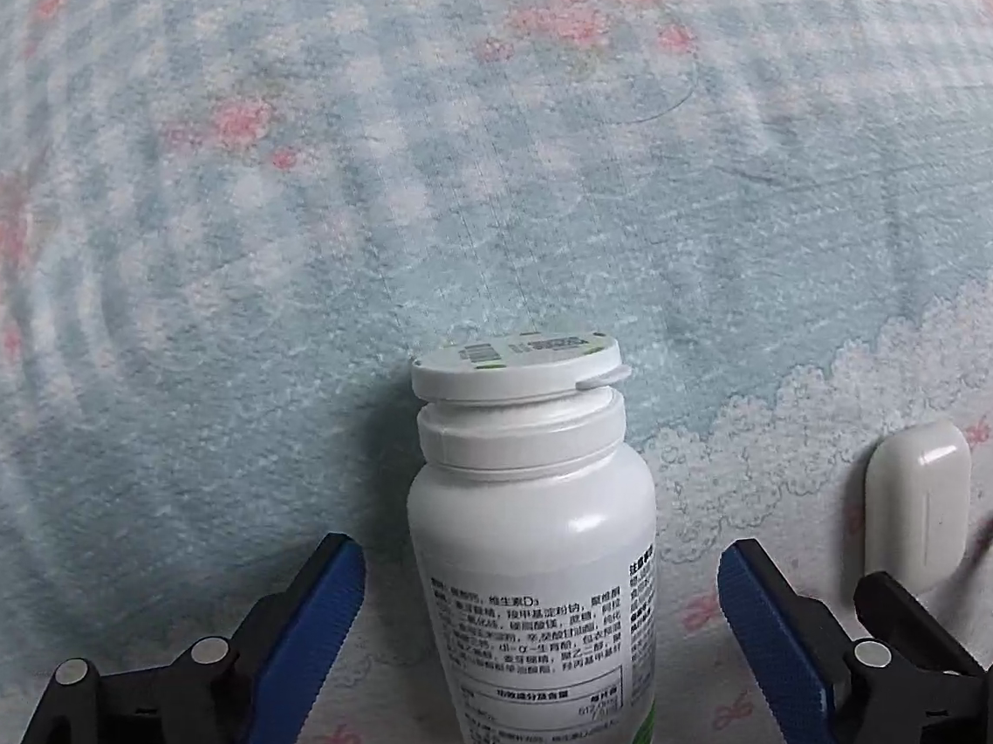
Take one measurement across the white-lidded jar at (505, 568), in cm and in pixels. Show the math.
True span ≈ 4.6 cm
Edge pixels: (419, 570), (654, 566)
Span in the image = √((654 − 419)² + (570 − 566)²) = 235 px
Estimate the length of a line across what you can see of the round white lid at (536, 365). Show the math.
True span ≈ 3.8 cm
Edge pixels: (412, 385), (619, 353)
Span in the image = √((619 − 412)² + (385 − 353)²) = 209 px
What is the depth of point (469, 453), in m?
0.088
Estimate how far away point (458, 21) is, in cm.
11.2
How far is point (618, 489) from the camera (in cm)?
9.2
